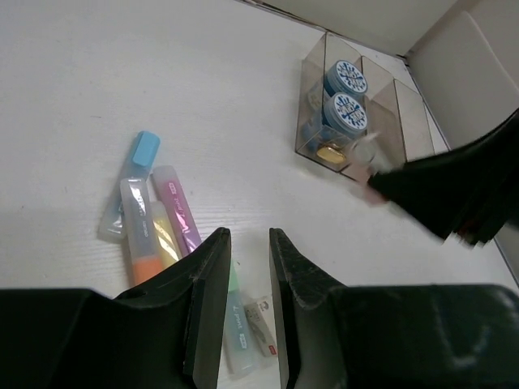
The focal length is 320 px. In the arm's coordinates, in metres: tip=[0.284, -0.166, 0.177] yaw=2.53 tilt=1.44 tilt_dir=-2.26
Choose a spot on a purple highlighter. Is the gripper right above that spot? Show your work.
Purple highlighter: at (170, 192)
Going straight down, the gripper lands at: (163, 304)
Offset right in the picture: about -0.012 m (as if seen from straight overhead; perspective puts the point's pixel right of the landing spot)
Offset up in the picture: about 0.104 m
Picture right, in the arm's axes = (cos(yaw), sin(yaw)) = (cos(2.53), sin(2.53)) = (-0.819, 0.574)
Picture up, in the arm's axes = (-sin(yaw), cos(yaw)) = (-0.574, -0.819)
Move = offset right * picture right + offset up * picture up = -0.012 * (-0.819, 0.574) + 0.104 * (-0.574, -0.819) = (-0.050, -0.092) m
Target = tip + move = (0.284, -0.166) + (-0.050, -0.092) = (0.234, -0.258) m
Length of the move = sqrt((-0.050)^2 + (-0.092)^2) = 0.105 m
Lined up (within 0.02 m)? 0.105 >= 0.02, so no
